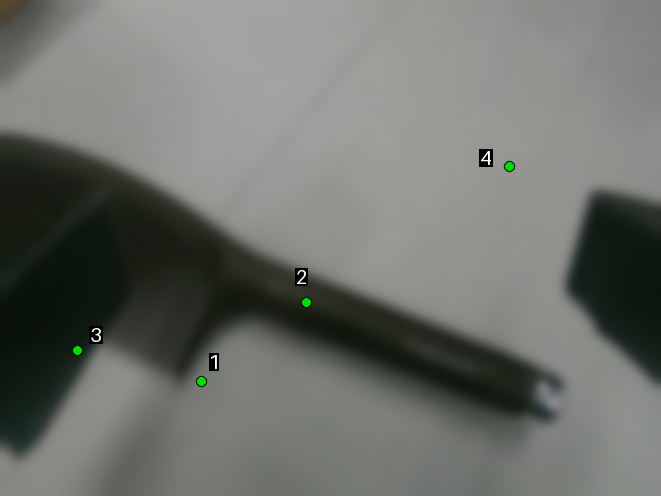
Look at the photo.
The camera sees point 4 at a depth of 7 in.
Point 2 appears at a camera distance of 5 in.
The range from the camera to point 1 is 5 in.
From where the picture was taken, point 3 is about 3 in away.
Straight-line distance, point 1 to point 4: 6 in.
